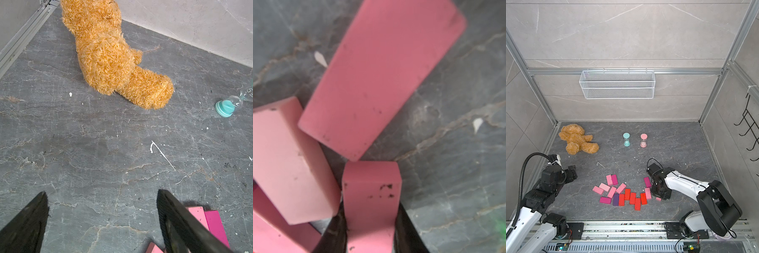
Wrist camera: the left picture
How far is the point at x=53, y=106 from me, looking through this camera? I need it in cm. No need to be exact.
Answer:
28cm
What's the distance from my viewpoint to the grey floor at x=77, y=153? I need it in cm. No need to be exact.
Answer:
26cm
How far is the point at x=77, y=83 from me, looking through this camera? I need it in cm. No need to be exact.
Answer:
32cm
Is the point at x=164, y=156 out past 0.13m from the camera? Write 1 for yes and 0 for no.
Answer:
1
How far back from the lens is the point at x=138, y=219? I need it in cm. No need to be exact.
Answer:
25cm
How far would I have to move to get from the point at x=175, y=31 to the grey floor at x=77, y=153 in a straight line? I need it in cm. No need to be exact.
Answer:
48cm
